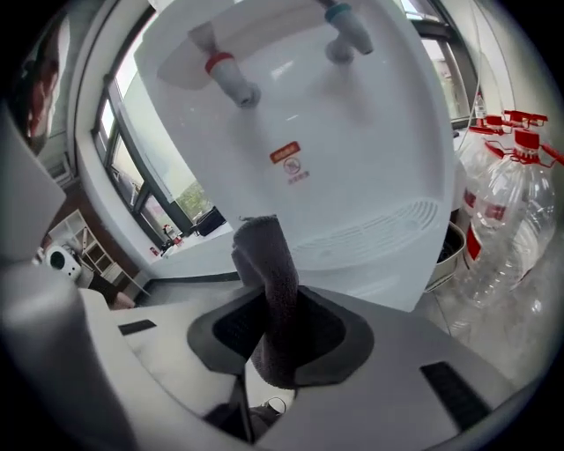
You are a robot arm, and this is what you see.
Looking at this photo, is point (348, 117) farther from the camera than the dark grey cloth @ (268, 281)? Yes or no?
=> yes
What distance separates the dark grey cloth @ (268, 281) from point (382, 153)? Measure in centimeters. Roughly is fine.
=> 18 cm
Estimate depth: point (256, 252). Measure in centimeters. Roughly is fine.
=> 10 cm
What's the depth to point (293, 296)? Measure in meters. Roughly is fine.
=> 0.09 m
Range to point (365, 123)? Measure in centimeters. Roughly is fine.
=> 11 cm
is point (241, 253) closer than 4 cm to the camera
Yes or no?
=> no
